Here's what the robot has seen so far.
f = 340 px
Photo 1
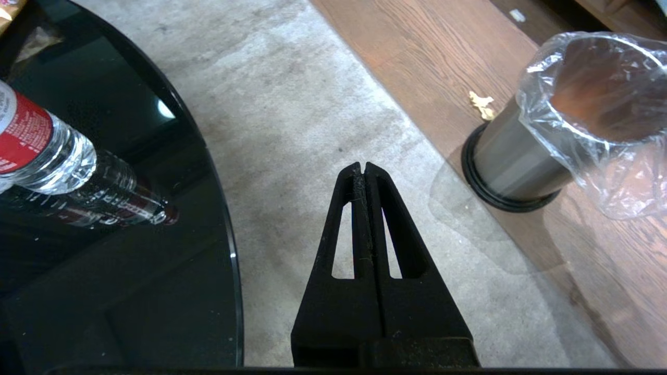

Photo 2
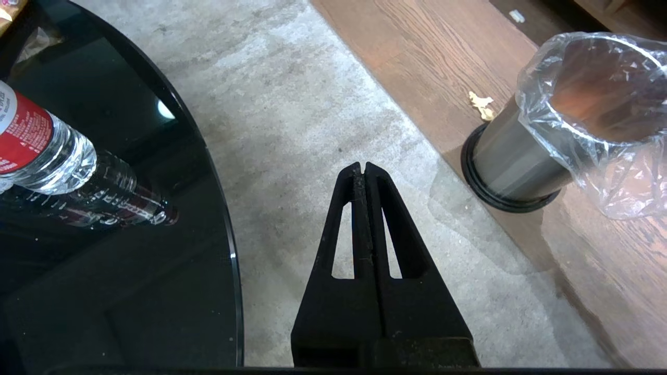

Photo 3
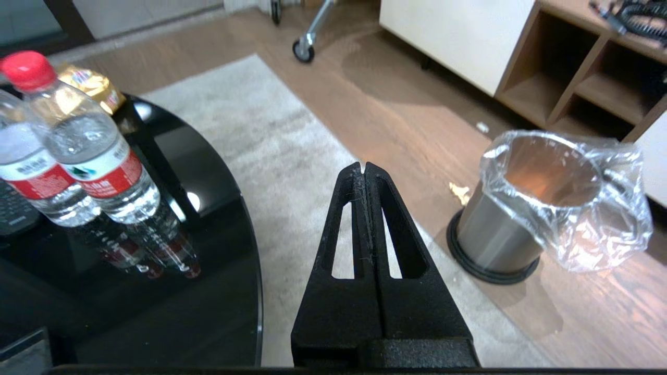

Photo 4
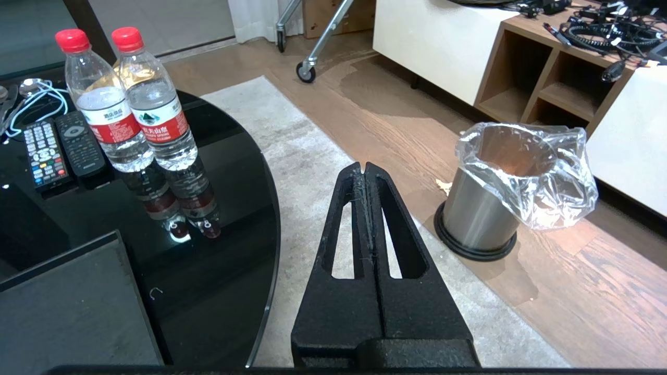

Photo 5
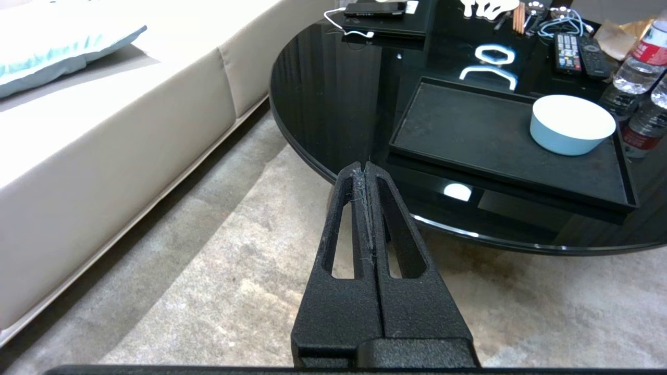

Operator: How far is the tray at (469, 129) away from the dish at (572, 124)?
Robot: around 15.9 cm
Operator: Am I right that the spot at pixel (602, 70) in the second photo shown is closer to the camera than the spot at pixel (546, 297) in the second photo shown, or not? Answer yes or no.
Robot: yes
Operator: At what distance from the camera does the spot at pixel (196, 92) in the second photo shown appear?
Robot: around 87.3 cm
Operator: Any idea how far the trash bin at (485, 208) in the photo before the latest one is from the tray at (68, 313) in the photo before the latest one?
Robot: around 81.0 cm
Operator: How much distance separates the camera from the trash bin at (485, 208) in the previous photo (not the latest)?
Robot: around 82.6 cm
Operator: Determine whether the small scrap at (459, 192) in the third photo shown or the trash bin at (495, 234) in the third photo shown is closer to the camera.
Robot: the trash bin
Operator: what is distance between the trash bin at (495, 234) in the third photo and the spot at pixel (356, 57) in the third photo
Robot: around 101.7 cm
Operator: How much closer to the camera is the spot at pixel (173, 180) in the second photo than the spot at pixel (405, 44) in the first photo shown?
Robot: 60.0 cm
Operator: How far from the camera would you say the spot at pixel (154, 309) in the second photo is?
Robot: around 28.7 cm
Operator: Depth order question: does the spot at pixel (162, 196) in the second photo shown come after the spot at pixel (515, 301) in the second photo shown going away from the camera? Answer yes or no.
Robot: no
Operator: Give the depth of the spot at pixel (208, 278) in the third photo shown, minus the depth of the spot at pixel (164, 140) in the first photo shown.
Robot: 5.0 cm
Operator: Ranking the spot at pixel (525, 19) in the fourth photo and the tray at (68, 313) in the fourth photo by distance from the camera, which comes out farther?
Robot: the spot at pixel (525, 19) in the fourth photo
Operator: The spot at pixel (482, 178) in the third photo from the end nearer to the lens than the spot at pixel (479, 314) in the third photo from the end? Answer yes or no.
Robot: yes
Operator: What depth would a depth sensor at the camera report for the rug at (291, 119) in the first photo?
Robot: around 84.2 cm
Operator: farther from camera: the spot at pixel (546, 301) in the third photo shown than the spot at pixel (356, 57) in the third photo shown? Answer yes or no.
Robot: no
